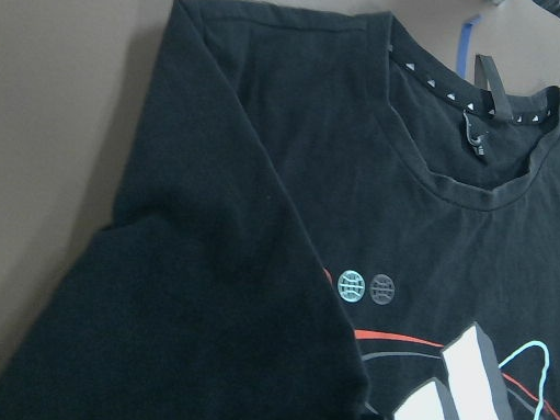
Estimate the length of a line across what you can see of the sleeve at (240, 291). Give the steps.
True size ≈ 12.7 cm
Edge pixels: (107, 227), (356, 347)
Size in the image = √((356 − 107)² + (347 − 227)²) = 276 px
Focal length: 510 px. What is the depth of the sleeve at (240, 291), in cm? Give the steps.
Depth = focal length × true size ÷ size in the image = 510 × 12.7 ÷ 276 = 23.5 cm
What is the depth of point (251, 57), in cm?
28.6
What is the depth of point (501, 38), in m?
0.41
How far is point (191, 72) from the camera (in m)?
0.26
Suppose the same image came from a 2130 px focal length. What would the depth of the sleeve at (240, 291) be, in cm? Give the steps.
Depth = focal length × true size ÷ size in the image = 2130 × 12.7 ÷ 276 = 98.0 cm
